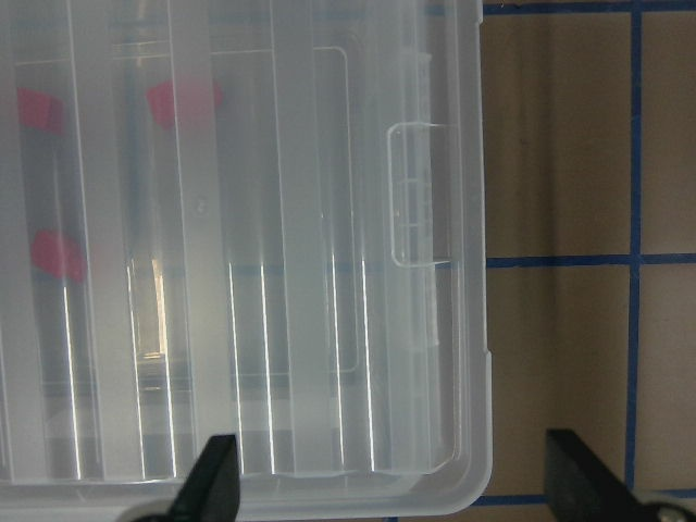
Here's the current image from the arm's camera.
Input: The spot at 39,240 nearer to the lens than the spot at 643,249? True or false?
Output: True
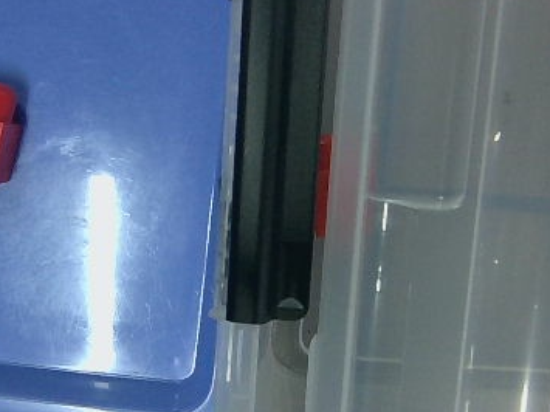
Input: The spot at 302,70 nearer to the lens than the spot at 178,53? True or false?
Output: True
